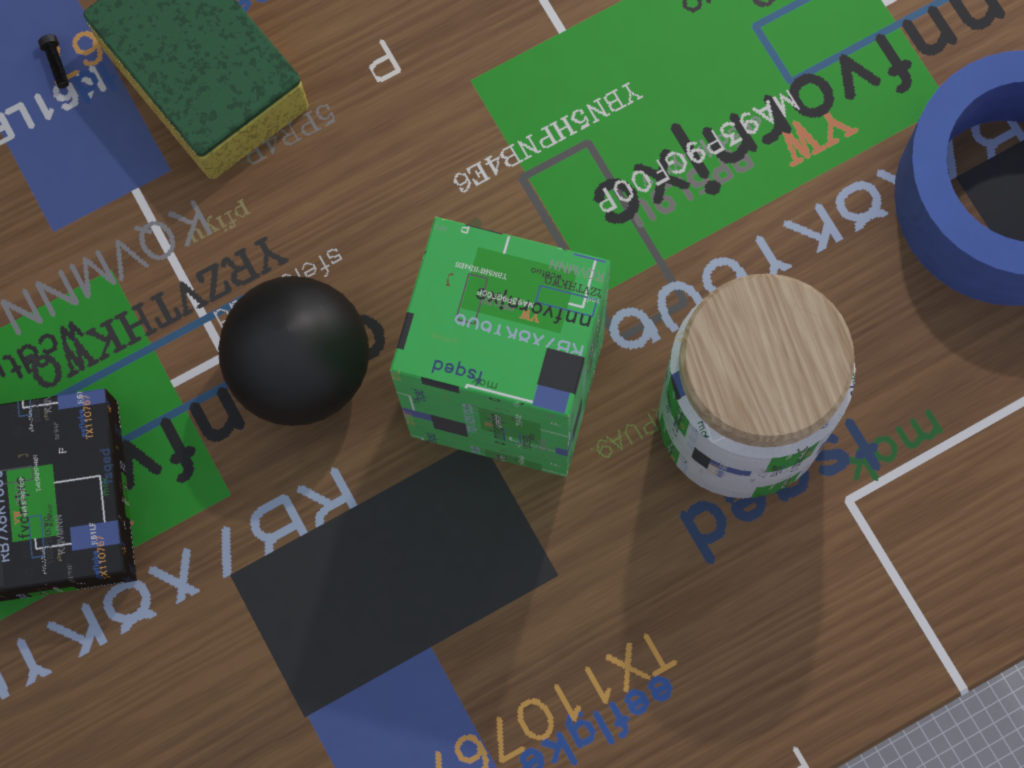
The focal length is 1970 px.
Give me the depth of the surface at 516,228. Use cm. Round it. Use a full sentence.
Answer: The z-distance from the camera to the surface at 516,228 is 92 cm.
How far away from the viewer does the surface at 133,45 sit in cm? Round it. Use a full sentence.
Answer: The depth of the surface at 133,45 is 91 cm.
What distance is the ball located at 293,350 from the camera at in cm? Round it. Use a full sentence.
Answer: From where the picture was taken, the ball located at 293,350 is about 84 cm away.
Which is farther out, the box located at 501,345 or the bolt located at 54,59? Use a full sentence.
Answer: Of the box located at 501,345 and the bolt located at 54,59, the one farther from the camera is the bolt.
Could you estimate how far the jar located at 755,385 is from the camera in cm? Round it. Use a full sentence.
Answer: In camera coordinates, the jar located at 755,385 has a depth of 78 cm.
